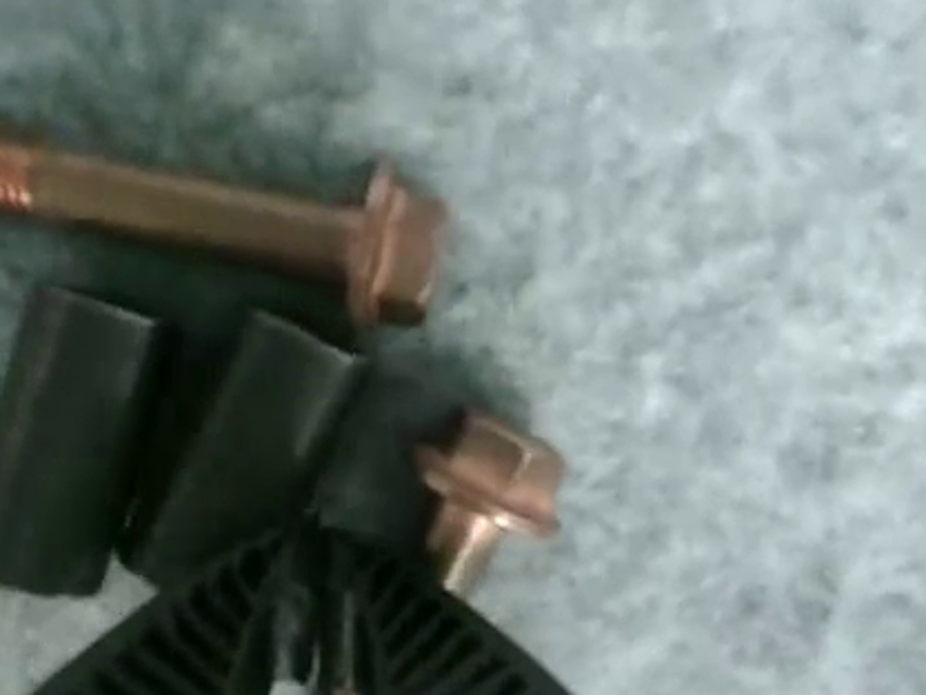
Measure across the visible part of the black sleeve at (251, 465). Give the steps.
True size: about 1.6 cm
Opposite edges: (191, 428), (308, 501)
Apparent size = sqrt((308 - 191)^2 + (501 - 428)^2) = 138 px
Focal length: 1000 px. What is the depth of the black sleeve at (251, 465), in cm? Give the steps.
Distance from the camera = focal length * true size / apparent size = 1000 * 1.6 / 138 = 11.6 cm
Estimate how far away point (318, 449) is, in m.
0.116
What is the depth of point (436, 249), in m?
0.115
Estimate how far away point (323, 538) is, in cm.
12.2
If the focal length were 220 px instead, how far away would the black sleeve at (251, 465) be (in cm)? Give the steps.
Distance from the camera = focal length * true size / apparent size = 220 * 1.6 / 138 = 2.6 cm
